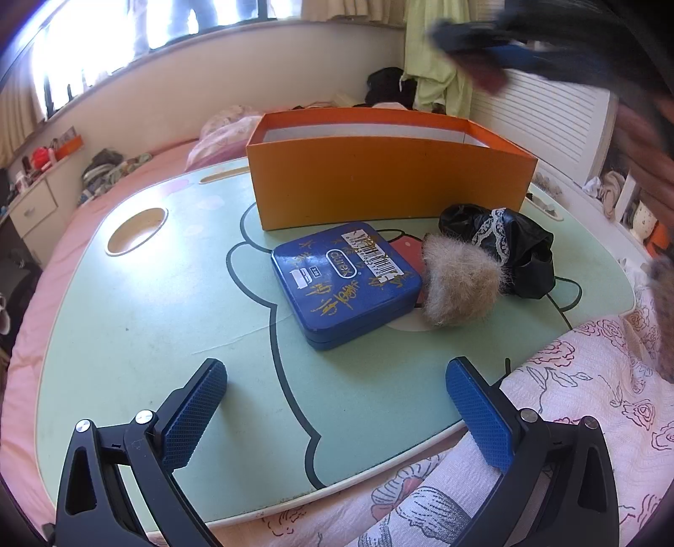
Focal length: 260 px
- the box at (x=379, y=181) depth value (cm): 15.3
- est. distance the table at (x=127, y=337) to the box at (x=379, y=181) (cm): 18.2
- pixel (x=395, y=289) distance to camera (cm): 11.1
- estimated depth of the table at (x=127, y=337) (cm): 11.2
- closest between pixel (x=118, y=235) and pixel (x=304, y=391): pixel (x=304, y=391)
